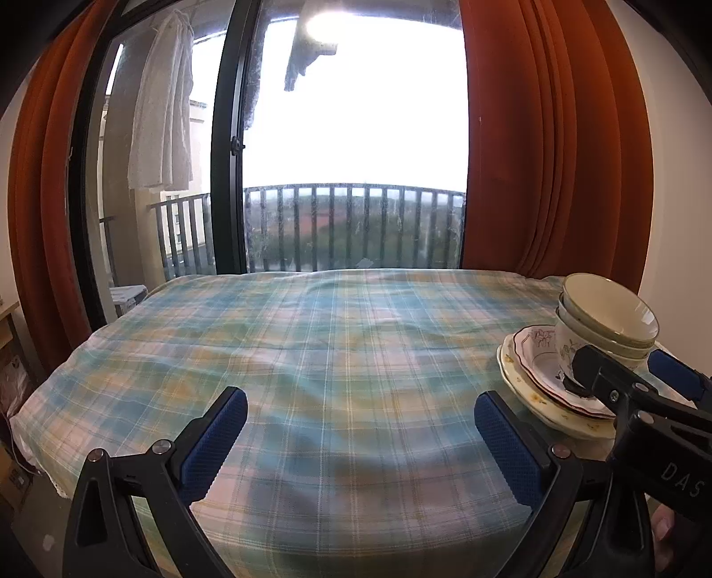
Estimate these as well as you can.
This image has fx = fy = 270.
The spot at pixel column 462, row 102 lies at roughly 587 mm from the camera.
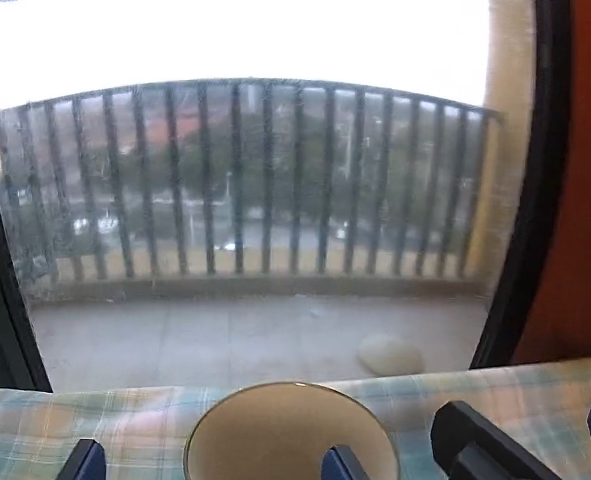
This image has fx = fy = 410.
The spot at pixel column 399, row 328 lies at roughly 568 mm from the camera.
